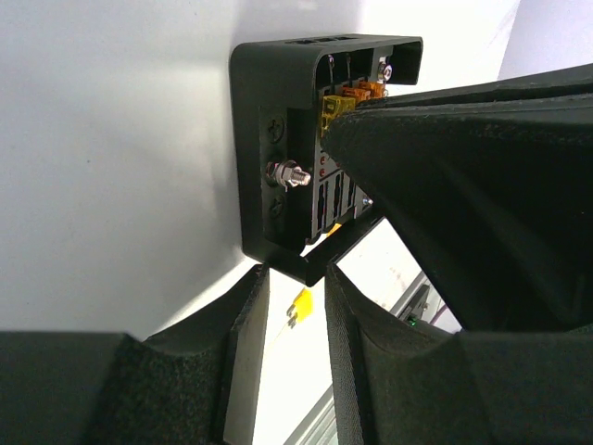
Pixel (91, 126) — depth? The distance between the lens and pixel (91, 126) is 8.9cm.
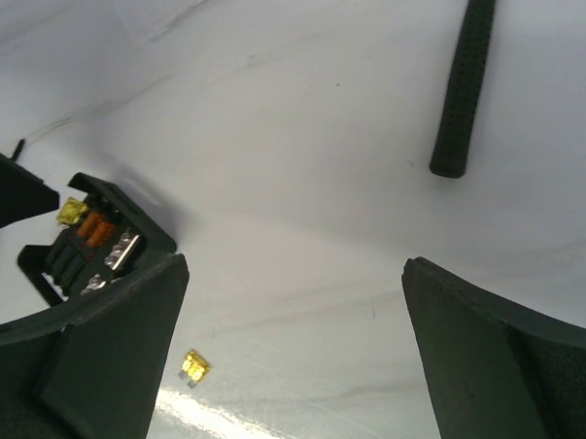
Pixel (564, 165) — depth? The distance between the lens and pixel (564, 165) is 20.6cm.
